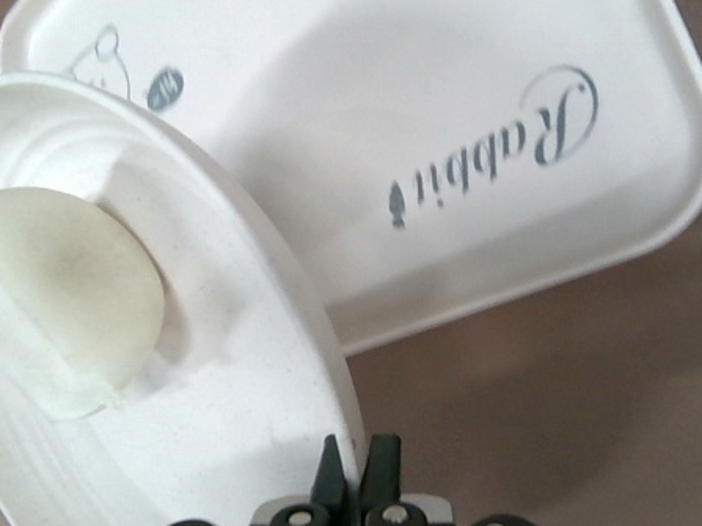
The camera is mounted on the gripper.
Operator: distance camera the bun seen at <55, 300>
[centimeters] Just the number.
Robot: 15.9
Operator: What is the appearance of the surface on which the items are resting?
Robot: The items are resting on a plain brown surface.
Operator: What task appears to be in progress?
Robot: Gripping or moving a bowl.
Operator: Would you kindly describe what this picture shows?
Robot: The picture shows dark gripper jaws at the rim of a white bowl holding a pale, rounded, bun-like item, beside a white tray printed with grey lettering and a cartoon figure, on a brown surface.
